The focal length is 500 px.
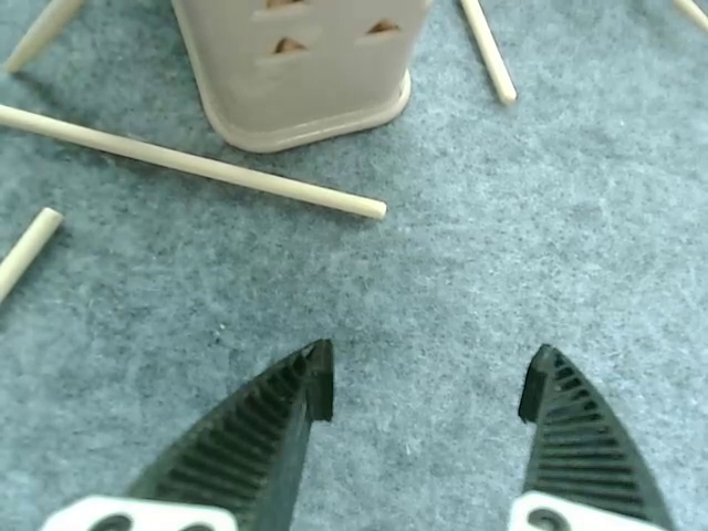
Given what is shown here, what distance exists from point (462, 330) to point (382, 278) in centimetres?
3.1

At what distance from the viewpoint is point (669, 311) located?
17.6 cm

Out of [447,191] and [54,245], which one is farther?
[447,191]

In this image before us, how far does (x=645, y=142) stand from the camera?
19.3 centimetres

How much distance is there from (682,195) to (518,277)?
0.076 m

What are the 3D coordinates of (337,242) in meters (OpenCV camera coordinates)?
(-0.010, -0.007, 0.165)

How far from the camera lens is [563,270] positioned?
0.572ft

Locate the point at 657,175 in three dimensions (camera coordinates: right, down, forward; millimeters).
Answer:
(110, -34, 190)

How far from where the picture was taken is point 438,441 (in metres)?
0.153

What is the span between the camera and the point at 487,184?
0.179m

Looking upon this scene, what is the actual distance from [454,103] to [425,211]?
0.045 m

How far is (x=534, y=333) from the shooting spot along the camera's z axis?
0.167 m

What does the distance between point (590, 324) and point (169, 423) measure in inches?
5.40

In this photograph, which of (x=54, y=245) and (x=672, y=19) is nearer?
(x=54, y=245)

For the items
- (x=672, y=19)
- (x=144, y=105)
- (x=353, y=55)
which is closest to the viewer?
(x=353, y=55)

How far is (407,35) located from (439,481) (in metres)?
0.129

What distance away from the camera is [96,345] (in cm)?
14.6

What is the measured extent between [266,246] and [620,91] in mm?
151

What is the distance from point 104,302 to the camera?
15.0 centimetres

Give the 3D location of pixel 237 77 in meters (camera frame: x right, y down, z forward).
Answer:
(-0.034, -0.049, 0.132)

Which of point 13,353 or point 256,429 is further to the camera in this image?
point 13,353

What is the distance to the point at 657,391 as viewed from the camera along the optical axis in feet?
0.550

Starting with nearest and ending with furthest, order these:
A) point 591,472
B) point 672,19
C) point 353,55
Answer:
point 591,472 < point 353,55 < point 672,19
